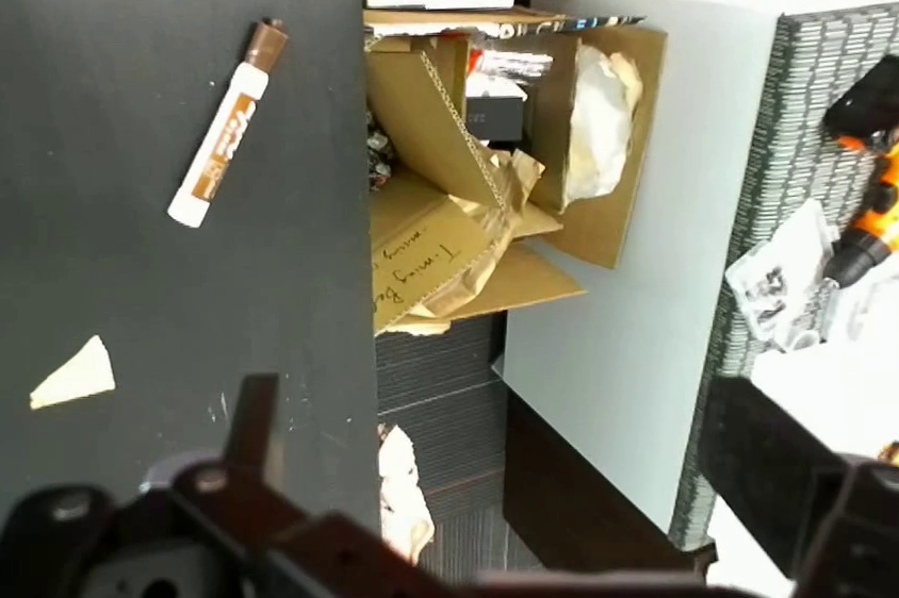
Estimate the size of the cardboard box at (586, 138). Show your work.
Physical size ≈ 32.5 cm
Edges: (566, 251), (607, 28)
Size in the image = sqrt((607 - 566)^2 + (251 - 28)^2) = 227 px
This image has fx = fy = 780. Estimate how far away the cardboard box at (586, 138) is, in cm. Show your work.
Depth = focal length * physical size / size in the image = 780 * 32.5 / 227 = 111.7 cm
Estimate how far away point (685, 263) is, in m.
1.020
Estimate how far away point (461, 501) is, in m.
1.771
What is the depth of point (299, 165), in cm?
46.3
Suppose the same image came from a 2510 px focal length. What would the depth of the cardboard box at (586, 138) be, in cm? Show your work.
Depth = focal length * physical size / size in the image = 2510 * 32.5 / 227 = 359.4 cm
